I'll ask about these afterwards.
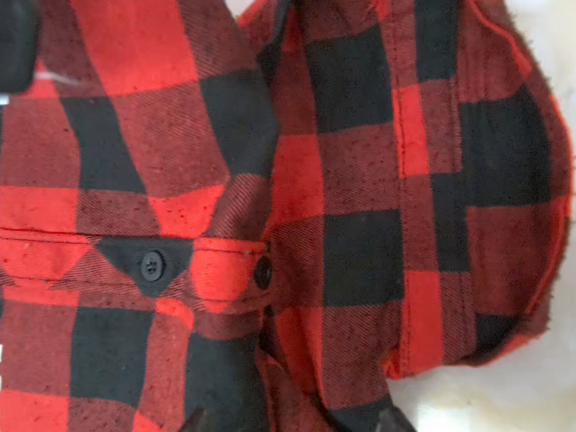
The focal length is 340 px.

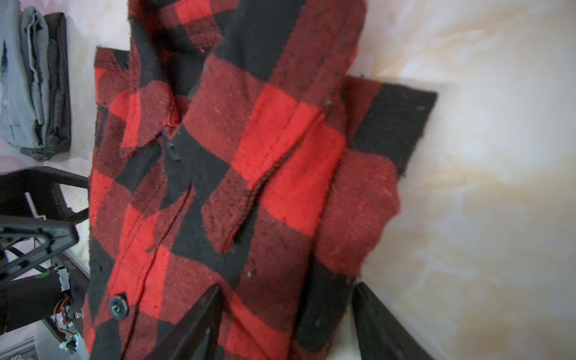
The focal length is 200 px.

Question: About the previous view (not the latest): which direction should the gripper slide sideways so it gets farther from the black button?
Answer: right

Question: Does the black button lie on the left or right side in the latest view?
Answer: left

